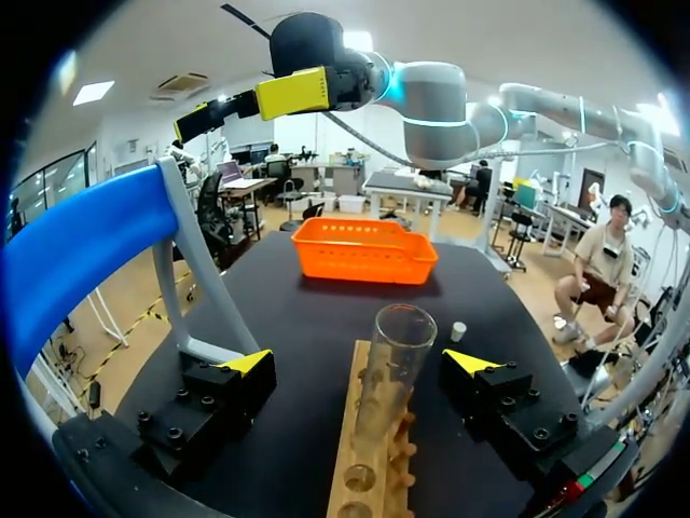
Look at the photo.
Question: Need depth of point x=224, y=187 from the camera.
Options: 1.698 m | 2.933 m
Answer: 1.698 m

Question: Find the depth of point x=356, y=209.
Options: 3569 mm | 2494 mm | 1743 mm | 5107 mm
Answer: 3569 mm

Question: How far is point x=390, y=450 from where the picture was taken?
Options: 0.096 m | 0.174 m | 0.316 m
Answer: 0.174 m

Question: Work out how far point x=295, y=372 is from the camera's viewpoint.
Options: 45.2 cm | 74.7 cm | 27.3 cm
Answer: 27.3 cm

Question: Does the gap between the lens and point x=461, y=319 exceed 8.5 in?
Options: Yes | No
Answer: Yes

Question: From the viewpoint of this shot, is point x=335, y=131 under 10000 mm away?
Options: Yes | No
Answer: Yes

